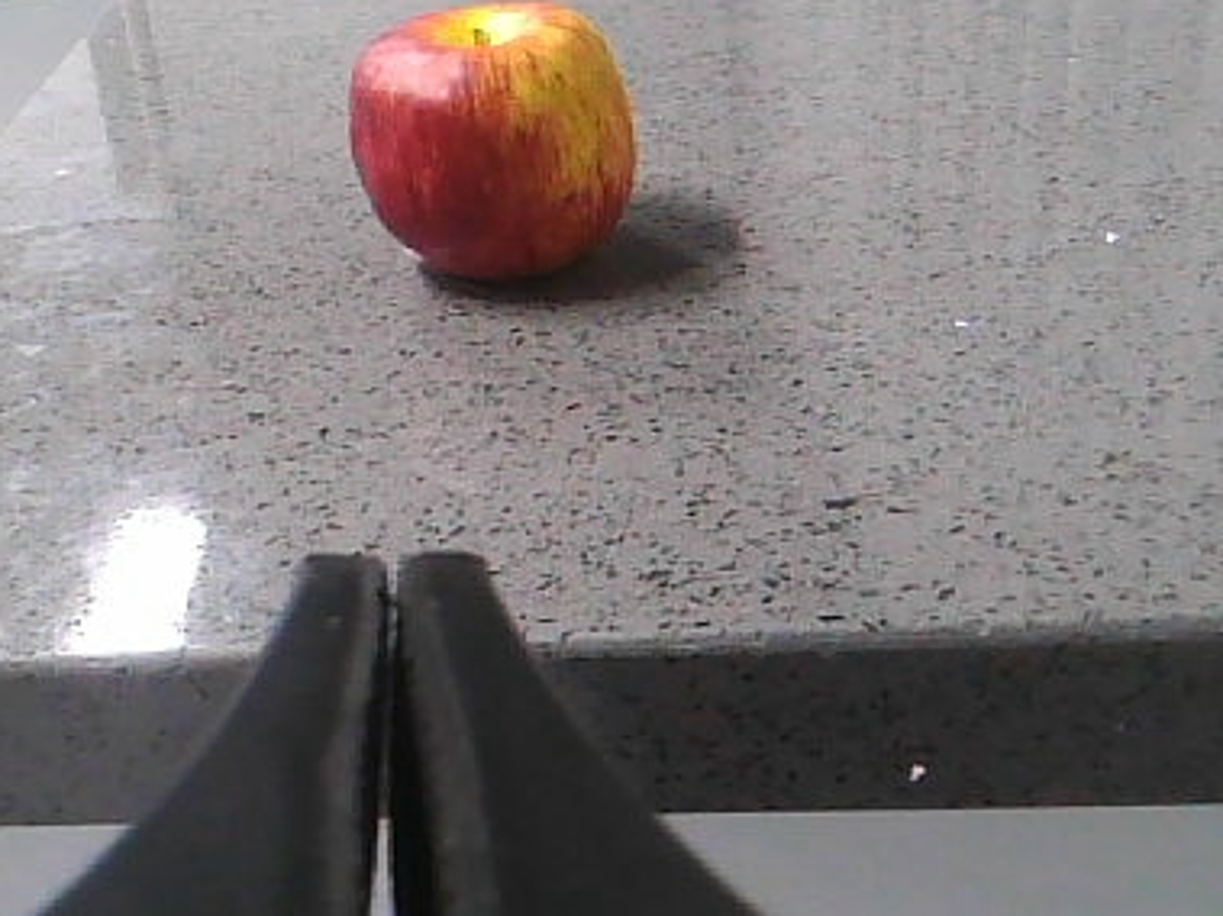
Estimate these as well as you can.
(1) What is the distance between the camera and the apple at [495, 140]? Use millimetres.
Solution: Roughly 368 millimeters.
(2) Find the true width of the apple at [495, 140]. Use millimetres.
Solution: Roughly 69 millimeters.
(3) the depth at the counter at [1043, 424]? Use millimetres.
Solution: Roughly 315 millimeters.
